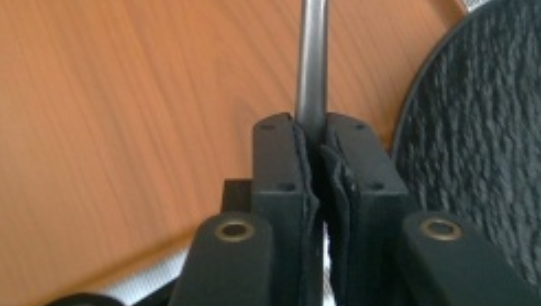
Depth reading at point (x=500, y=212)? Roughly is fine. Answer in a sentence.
Point (x=500, y=212) is at a depth of 8in.
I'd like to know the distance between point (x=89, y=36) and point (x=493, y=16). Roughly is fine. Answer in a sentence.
Taking depth into account, point (x=89, y=36) and point (x=493, y=16) are 7in apart.
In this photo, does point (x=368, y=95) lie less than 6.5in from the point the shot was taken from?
No.
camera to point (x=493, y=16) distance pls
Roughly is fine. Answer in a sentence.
From where the picture was taken, point (x=493, y=16) is about 8in away.
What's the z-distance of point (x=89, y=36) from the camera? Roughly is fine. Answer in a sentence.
The camera depth at point (x=89, y=36) is 9in.
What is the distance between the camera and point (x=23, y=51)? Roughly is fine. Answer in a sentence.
Measured from the camera, point (x=23, y=51) is 9in away.
